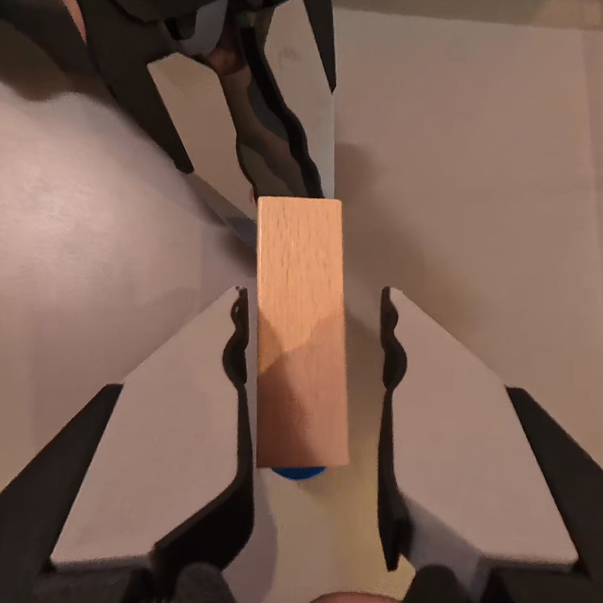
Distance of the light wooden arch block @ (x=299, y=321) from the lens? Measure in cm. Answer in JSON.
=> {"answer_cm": 14.9}
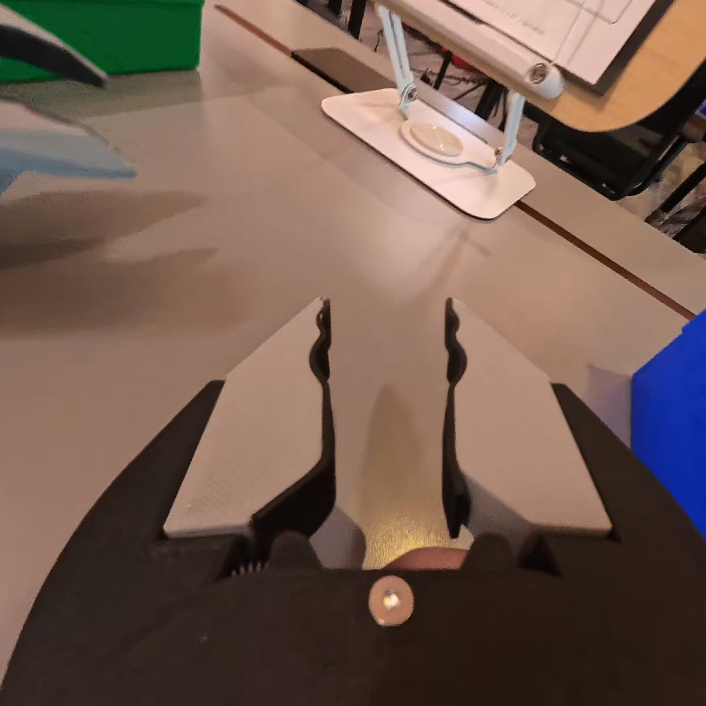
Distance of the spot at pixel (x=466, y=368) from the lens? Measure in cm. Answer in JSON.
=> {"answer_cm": 9.5}
